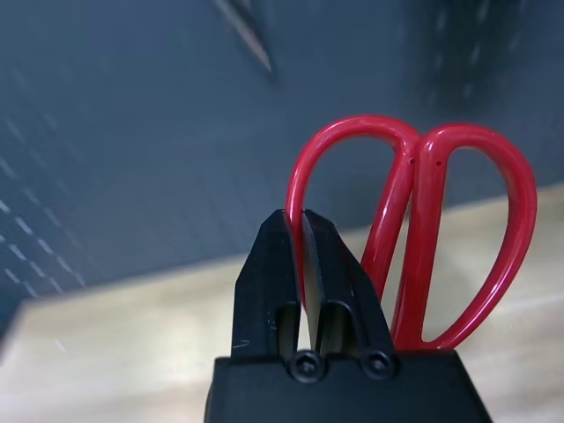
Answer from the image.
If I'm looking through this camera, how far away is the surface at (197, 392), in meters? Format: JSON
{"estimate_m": 0.231}
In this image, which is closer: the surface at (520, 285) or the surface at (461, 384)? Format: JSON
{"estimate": "surface at (461, 384)"}
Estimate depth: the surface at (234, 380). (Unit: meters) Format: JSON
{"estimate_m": 0.060}
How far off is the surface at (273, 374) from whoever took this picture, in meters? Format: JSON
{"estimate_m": 0.062}
